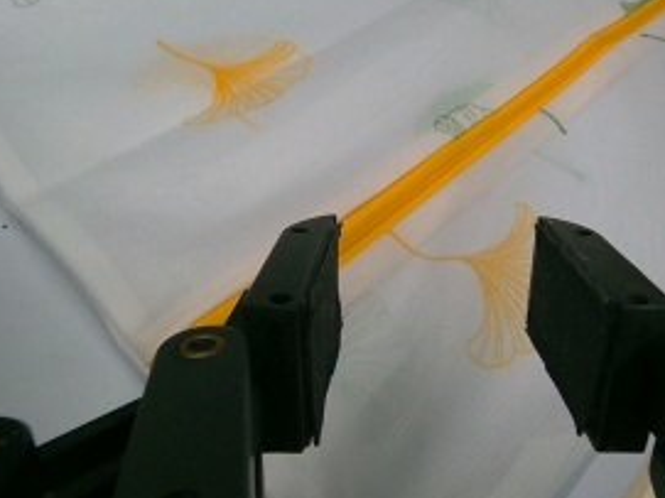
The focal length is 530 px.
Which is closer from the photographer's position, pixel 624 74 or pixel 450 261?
pixel 450 261

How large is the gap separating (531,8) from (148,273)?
195 mm

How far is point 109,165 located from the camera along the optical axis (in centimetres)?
17.8

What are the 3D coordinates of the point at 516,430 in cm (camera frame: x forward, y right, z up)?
(13.0, 4.7, -4.6)

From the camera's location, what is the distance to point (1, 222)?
0.17 metres

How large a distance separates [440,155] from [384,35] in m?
0.07

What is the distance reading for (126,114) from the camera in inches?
7.51

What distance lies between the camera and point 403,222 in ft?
0.54

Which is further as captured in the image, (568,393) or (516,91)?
(516,91)

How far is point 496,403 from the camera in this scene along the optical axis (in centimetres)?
13.4

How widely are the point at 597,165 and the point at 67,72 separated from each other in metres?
0.19

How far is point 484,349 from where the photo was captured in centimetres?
14.2

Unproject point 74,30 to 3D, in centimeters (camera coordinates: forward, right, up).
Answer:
(21.4, -9.5, 8.2)

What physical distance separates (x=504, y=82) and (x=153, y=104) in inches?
5.07

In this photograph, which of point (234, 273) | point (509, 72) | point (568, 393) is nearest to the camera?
point (568, 393)

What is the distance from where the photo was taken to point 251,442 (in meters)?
0.06

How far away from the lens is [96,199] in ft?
0.56

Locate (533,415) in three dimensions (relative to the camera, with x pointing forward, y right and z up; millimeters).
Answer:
(132, 52, -43)

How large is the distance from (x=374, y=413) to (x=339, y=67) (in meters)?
0.13

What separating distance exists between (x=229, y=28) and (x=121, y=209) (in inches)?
3.65

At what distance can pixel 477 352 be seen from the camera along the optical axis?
0.464 feet

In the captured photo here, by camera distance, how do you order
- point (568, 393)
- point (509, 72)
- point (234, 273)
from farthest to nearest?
point (509, 72) > point (234, 273) > point (568, 393)

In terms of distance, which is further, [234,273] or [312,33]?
[312,33]
